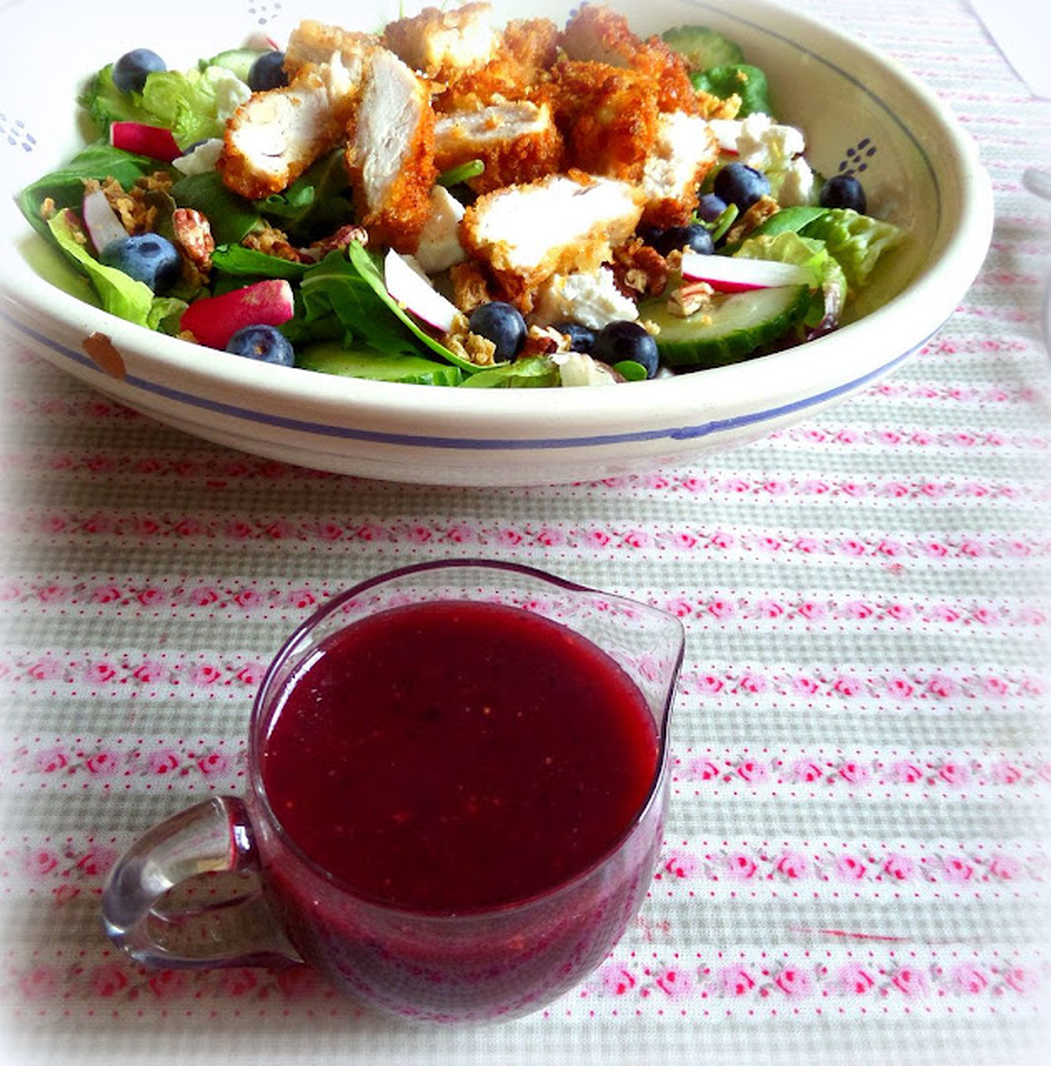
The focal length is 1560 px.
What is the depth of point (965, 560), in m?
0.350
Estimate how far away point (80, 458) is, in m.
0.356
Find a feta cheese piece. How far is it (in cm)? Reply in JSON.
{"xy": [583, 300], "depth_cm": 37.3}
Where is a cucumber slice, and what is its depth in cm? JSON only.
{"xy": [727, 325], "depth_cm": 36.8}
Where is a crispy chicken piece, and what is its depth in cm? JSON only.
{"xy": [392, 152], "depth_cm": 37.9}
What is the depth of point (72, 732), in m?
0.307
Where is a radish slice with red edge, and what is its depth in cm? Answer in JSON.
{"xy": [742, 272], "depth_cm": 38.2}
